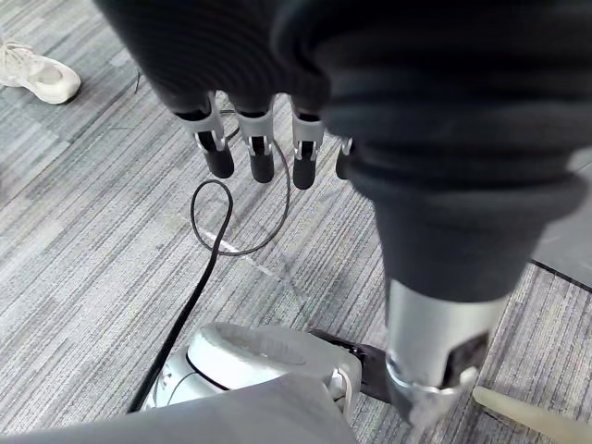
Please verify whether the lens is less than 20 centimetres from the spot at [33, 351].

no

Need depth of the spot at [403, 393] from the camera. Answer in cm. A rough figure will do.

10 centimetres

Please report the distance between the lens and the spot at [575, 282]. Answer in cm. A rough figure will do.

50 centimetres

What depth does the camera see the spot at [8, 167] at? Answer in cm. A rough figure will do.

64 centimetres

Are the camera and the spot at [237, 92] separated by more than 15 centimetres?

no

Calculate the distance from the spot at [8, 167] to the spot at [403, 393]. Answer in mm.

917 millimetres

